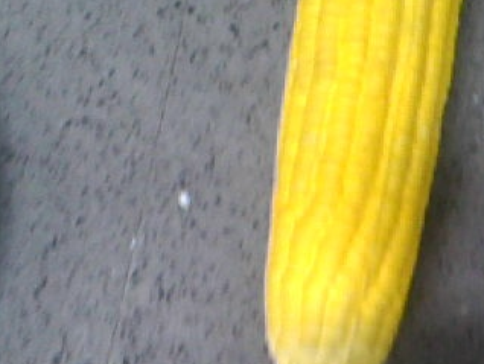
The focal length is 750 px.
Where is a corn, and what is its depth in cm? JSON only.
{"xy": [370, 67], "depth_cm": 21.4}
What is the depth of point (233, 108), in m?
0.26
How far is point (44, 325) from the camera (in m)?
0.24
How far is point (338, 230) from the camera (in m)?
0.20
